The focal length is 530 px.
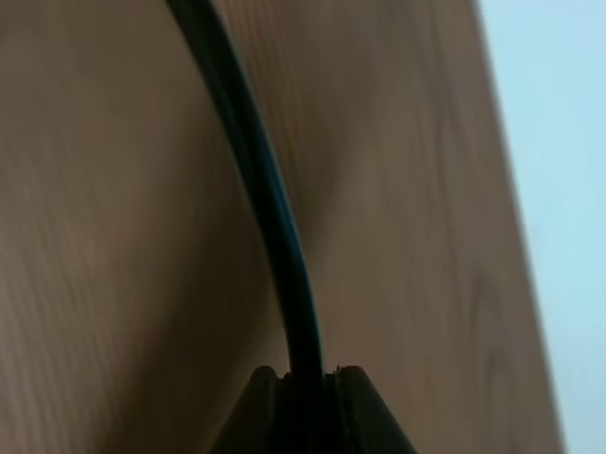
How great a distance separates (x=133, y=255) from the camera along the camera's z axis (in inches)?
13.79

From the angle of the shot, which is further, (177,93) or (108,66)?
(177,93)

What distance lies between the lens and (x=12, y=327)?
0.309 meters

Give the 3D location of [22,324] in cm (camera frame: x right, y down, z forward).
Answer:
(-16.4, 5.7, 31.2)

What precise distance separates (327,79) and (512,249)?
308mm

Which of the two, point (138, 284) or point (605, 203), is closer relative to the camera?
point (138, 284)

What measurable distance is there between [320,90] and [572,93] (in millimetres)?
272

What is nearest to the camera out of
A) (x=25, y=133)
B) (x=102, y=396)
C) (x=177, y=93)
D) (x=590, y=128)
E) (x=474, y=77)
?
(x=25, y=133)

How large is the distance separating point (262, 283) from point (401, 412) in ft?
0.647

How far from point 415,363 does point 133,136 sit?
0.330 m

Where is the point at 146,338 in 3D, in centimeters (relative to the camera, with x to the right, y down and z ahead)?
(-10.4, 7.4, 35.5)

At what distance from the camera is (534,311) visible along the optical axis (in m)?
0.630

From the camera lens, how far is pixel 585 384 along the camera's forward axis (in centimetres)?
61.4

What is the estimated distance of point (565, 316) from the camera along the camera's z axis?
0.607m

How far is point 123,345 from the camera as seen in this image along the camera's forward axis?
0.346 m

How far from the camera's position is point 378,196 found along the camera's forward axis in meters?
0.481

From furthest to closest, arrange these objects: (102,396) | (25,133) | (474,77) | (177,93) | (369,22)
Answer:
1. (474,77)
2. (369,22)
3. (177,93)
4. (102,396)
5. (25,133)

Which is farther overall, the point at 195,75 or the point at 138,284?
the point at 195,75

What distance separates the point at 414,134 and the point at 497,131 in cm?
13.8

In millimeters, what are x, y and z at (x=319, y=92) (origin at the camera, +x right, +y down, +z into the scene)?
(14, -113, 442)

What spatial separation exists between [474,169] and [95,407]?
426mm

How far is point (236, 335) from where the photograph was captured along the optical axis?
394 mm

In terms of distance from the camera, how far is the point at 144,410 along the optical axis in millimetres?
354
